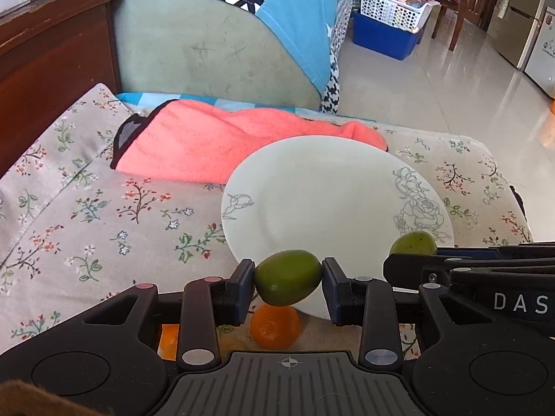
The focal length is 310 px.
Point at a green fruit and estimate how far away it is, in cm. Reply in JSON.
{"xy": [289, 276], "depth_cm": 13.4}
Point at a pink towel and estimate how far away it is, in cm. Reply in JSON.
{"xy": [196, 141], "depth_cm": 29.7}
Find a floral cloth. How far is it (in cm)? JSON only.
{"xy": [67, 230], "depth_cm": 22.7}
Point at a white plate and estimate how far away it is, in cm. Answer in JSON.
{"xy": [342, 198], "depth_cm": 28.7}
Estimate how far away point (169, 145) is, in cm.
28.7
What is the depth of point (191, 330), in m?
0.071
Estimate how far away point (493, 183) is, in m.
0.346
